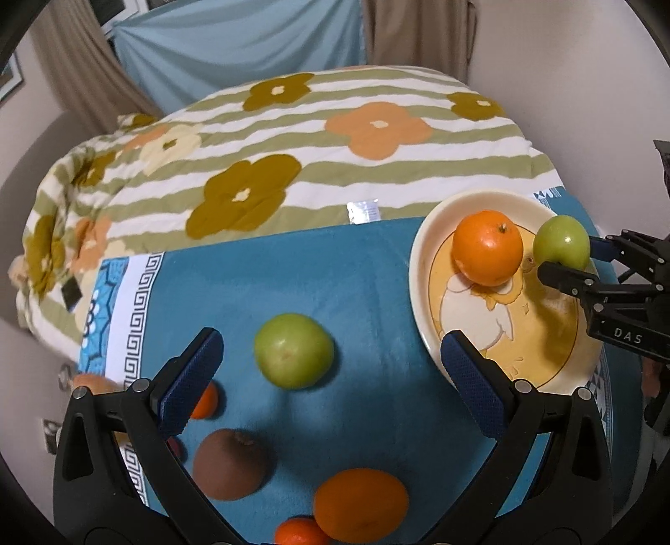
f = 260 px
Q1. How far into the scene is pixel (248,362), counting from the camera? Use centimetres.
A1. Looks like 18.3cm.

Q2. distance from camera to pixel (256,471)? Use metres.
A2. It's about 0.119m away.

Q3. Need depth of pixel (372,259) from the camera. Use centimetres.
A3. Around 22.2cm.

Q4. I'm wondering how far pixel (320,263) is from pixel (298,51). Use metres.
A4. Close to 1.324m.

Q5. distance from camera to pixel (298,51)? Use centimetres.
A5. That's 100.6cm.

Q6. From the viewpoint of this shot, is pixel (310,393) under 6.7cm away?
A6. Nope

